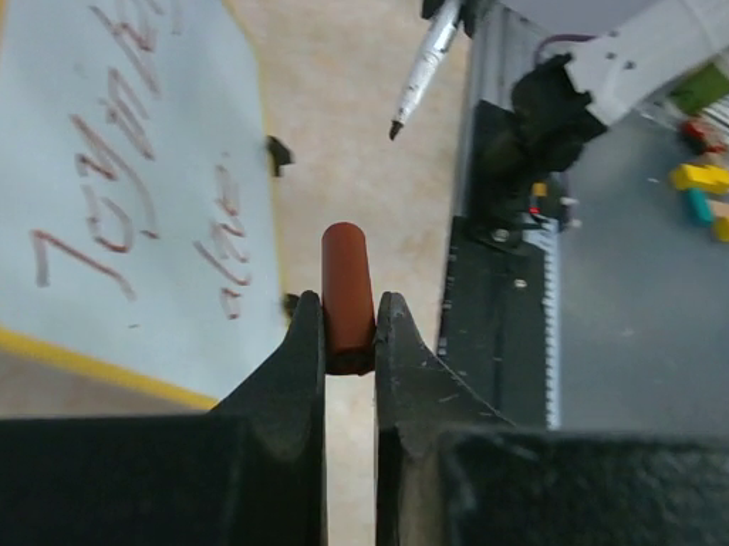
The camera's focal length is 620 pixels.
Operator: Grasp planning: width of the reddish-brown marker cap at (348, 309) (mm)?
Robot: 11 mm
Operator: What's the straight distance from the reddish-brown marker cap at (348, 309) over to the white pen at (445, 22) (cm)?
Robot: 13.5 cm
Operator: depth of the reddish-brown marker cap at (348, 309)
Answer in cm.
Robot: 13.1 cm
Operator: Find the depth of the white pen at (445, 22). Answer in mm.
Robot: 224 mm
